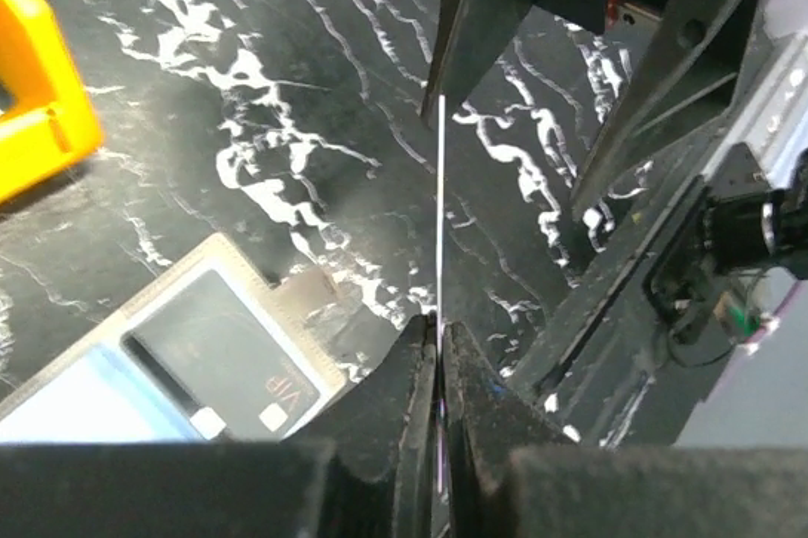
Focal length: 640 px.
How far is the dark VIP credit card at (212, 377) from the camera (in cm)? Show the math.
Actual span ≈ 5.2 cm
Edge pixels: (183, 406), (264, 326)
Span in the image = √((264 − 183)² + (406 − 326)²) = 114 px
Distance from the camera = focal length × actual span ÷ span in the image = 640 × 5.2 ÷ 114 = 29.2 cm
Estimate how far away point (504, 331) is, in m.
0.415
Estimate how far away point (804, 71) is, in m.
0.672
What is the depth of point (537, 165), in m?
0.446
